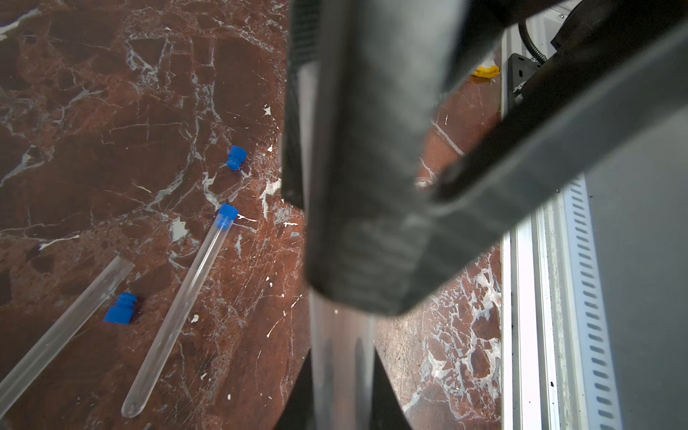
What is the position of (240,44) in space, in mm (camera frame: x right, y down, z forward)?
(-135, -207, 316)

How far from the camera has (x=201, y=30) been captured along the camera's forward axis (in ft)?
1.02

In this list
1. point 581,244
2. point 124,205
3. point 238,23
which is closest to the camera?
point 124,205

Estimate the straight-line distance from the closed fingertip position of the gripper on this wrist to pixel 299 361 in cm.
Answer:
13.7

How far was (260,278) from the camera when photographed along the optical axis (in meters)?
0.22

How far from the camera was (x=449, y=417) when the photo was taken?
0.705 ft

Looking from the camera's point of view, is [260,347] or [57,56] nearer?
[260,347]

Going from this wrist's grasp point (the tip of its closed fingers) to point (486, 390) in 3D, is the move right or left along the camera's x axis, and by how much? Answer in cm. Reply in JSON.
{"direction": "right", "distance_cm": 13.6}

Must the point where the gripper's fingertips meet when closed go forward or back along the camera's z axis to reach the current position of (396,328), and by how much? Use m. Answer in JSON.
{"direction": "forward", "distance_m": 0.137}

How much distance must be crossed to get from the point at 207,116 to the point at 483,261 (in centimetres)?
34.7

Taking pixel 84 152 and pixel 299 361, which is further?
pixel 84 152

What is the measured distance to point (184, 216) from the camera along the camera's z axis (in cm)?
23.1

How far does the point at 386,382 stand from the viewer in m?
0.07

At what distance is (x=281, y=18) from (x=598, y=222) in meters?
0.51

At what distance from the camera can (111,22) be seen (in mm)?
290

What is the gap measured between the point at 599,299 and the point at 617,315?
26 mm

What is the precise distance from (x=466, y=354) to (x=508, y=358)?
0.05 metres

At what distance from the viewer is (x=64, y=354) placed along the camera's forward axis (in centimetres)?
18.1

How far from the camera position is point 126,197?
227 millimetres

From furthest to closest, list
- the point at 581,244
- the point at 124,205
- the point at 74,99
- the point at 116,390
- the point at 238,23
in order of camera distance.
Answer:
the point at 238,23
the point at 581,244
the point at 74,99
the point at 124,205
the point at 116,390

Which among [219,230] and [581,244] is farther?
[581,244]

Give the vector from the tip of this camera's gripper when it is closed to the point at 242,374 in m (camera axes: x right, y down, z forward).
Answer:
(-0.083, 0.073, 0.102)

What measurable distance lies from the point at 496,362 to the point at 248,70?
41.4 centimetres

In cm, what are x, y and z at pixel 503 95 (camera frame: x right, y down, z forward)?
(25.2, -17.3, 37.9)

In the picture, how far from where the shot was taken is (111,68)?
0.27m

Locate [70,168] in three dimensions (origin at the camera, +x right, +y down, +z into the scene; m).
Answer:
(-0.257, -0.039, 0.226)

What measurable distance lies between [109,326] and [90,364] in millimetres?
25
